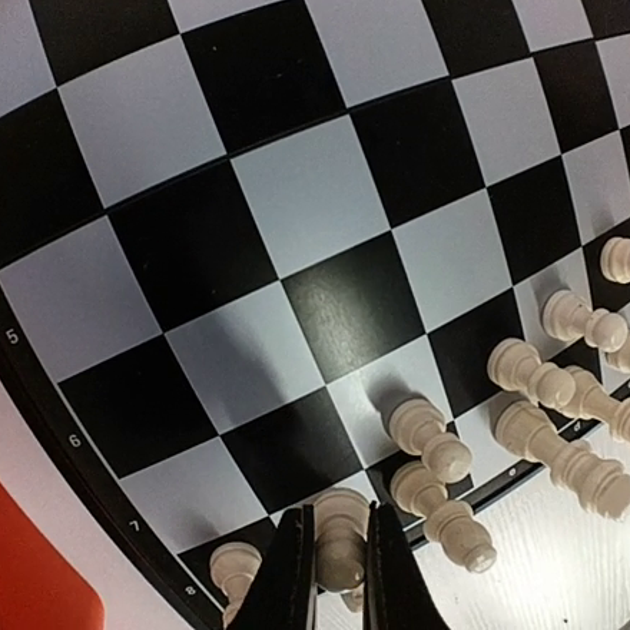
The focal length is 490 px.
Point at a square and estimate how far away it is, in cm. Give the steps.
Location: (308, 182)
Endpoints: (289, 137), (335, 253)
Size in pixels = √((335 - 289)² + (253 - 137)²) = 125 px
True size ≈ 3.1 cm
Depth = focal length · true size / size in pixels = 490 · 3.1 / 125 = 12.2 cm
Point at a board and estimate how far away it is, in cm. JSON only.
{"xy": [246, 192], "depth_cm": 11.3}
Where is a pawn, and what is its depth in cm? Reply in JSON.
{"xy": [415, 423], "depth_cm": 13.0}
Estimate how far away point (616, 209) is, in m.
0.150
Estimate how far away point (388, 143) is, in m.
0.121
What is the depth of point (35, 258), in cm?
10.1
